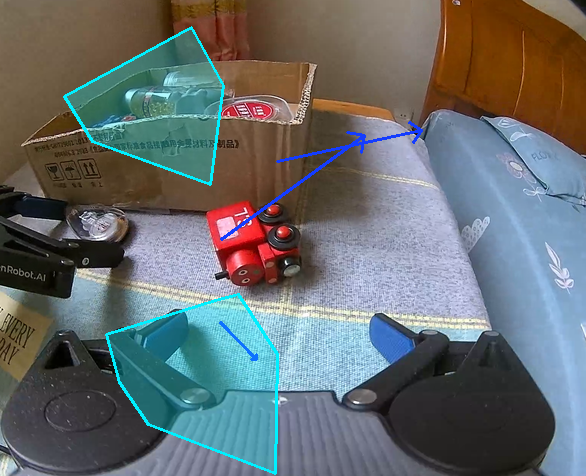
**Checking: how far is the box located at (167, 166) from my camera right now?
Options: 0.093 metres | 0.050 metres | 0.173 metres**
0.173 metres

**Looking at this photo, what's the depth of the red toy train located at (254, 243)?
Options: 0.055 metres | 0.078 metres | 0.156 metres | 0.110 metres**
0.156 metres

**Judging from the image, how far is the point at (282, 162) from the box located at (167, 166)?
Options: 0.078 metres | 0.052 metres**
0.078 metres

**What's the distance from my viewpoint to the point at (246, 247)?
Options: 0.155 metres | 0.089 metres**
0.155 metres

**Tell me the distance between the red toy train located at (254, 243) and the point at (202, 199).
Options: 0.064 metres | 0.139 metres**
0.064 metres

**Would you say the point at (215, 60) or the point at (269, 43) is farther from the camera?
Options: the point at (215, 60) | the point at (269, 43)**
the point at (269, 43)

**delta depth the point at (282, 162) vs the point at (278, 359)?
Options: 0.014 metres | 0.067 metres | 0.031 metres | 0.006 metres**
0.031 metres

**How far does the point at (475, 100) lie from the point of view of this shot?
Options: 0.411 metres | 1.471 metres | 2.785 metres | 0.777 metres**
0.777 metres

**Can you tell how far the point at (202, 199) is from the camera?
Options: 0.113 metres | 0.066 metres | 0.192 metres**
0.192 metres

